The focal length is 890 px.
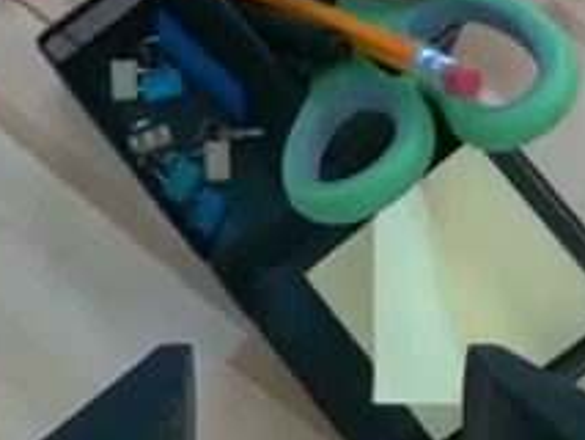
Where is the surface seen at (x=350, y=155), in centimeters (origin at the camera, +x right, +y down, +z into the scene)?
(1.5, -1.7, 23.1)

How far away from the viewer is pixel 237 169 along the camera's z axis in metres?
0.337

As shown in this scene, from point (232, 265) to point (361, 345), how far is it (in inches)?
2.17

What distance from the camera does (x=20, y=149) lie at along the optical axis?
1.143ft

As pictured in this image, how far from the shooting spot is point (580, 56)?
0.350 meters

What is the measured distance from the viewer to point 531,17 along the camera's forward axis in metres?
0.213

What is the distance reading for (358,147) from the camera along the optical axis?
23.0cm

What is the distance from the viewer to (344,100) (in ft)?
0.762

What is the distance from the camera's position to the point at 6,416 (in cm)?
33.5

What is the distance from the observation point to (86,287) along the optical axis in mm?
340

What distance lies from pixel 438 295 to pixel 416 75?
0.110 meters

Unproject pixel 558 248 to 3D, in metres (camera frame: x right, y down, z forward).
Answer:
(0.092, 0.010, 0.313)

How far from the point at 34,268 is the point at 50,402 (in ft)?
0.169

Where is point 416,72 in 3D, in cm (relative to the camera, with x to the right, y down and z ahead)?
(2.8, -3.4, 20.9)

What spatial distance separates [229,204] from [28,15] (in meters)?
0.114

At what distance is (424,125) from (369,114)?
0.078 feet

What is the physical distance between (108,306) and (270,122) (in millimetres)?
93

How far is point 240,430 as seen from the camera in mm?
332
